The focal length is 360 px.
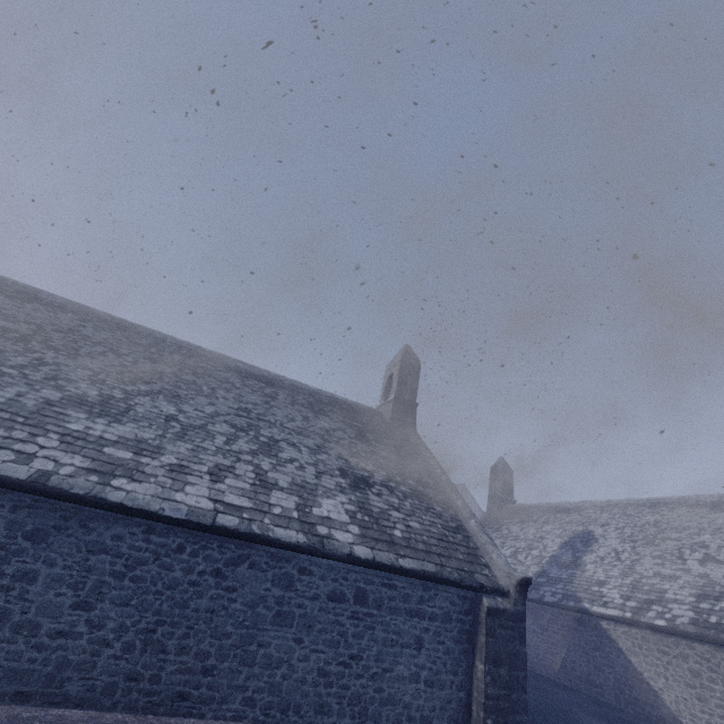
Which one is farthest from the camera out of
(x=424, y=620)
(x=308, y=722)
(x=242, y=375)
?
(x=242, y=375)

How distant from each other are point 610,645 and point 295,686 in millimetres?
14357

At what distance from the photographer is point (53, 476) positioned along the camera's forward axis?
6477mm

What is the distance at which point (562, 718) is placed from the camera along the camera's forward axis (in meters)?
10.5

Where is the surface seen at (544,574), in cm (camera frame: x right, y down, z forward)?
(962, 1117, 1906)

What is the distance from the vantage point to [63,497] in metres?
6.31

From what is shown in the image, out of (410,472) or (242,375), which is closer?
(410,472)

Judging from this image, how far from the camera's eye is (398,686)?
24.6 feet

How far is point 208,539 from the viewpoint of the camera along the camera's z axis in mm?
7102

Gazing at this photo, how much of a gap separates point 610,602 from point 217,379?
1833cm

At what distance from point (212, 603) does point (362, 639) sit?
319 centimetres

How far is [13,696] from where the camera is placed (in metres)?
5.37

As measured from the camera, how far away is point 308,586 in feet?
24.6

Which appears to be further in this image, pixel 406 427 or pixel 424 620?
pixel 406 427

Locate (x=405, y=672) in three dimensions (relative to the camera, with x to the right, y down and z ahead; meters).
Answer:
(0.92, 6.56, 7.65)

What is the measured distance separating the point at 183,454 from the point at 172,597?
117 inches

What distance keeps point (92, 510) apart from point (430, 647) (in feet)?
24.7

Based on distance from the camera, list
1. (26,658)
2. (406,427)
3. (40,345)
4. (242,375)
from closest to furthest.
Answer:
(26,658)
(40,345)
(242,375)
(406,427)

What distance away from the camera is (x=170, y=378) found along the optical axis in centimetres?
1145

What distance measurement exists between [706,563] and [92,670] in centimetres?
2044

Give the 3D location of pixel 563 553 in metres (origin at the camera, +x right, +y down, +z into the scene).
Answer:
(11.06, 10.50, 19.83)

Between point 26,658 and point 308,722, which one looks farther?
point 308,722

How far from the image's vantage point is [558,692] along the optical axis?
13.6 metres
